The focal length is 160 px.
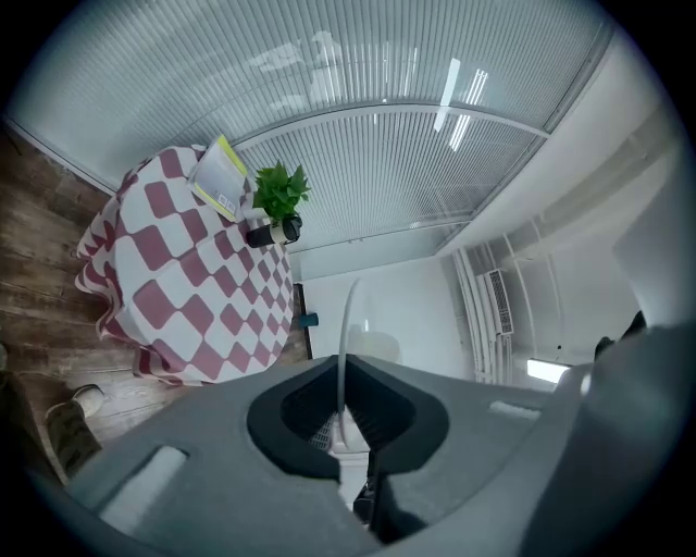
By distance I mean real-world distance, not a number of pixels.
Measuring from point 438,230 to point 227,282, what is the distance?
183.3cm

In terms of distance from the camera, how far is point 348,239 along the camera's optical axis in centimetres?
154.1

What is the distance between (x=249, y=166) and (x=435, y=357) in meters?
3.075

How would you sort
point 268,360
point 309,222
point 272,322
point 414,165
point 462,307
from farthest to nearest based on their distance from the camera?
point 462,307 → point 309,222 → point 414,165 → point 272,322 → point 268,360

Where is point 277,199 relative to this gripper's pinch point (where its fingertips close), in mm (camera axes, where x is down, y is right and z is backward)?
(-306, -229, -376)

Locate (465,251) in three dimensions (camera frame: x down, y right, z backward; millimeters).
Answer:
(-387, 1853, -2186)

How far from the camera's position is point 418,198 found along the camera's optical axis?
1039mm

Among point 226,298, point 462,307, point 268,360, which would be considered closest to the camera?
point 226,298

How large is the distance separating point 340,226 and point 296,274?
1.283m

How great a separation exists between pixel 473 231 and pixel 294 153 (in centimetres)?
196.6

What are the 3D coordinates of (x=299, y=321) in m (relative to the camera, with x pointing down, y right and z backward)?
(0.750, -0.770, -2.653)

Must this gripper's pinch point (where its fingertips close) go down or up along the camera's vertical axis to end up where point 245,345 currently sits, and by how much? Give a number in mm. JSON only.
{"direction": "down", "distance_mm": 154}

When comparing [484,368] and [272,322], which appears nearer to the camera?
[272,322]

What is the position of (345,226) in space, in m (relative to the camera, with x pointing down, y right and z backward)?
(-0.407, -0.002, -1.298)

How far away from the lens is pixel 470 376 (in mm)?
2125

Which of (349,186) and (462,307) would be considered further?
(462,307)

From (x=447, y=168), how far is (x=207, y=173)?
44.44 inches

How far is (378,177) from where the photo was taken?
826mm

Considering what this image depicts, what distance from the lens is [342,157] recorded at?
668mm

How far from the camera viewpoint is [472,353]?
2.198 m

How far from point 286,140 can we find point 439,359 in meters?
3.093

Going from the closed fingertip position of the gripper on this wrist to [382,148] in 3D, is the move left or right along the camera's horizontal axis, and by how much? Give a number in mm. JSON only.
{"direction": "right", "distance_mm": 162}

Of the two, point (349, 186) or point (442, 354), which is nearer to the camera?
point (349, 186)

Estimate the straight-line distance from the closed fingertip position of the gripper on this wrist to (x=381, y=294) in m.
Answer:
2.467

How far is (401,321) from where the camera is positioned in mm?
2418

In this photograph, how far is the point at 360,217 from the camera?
3.899ft

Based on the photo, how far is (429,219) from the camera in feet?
4.375
